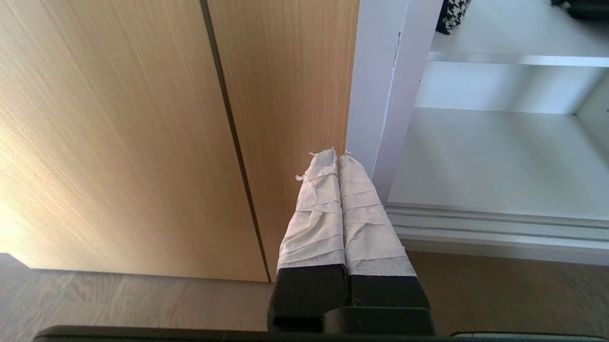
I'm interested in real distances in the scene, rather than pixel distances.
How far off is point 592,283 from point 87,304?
4.213ft

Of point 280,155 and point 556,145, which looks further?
point 556,145

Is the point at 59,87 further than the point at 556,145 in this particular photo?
No

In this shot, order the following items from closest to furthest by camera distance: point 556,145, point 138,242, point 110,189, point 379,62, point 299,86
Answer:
point 299,86
point 379,62
point 110,189
point 138,242
point 556,145

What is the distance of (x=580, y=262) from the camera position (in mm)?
817

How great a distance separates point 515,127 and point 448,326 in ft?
2.470

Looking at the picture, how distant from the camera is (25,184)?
558mm

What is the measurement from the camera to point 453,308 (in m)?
0.750

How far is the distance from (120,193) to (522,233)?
0.951m

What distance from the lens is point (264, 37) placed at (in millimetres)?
330

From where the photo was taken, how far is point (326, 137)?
16.72 inches

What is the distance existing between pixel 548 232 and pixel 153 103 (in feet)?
3.163

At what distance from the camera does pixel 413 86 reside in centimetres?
49.2

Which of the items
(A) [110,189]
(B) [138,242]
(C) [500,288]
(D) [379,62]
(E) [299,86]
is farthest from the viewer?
(C) [500,288]

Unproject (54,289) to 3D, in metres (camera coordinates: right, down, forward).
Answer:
(-0.659, 0.303, 0.806)

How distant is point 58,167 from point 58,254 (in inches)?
15.12

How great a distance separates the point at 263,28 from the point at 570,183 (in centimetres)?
103.4

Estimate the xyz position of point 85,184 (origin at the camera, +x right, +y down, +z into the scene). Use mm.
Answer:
(-387, 16, 542)

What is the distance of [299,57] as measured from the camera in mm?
344

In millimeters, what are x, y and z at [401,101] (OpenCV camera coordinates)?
(163, -123, 516)

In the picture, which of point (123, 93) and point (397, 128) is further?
point (397, 128)

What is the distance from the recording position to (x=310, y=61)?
0.347m

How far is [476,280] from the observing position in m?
0.792
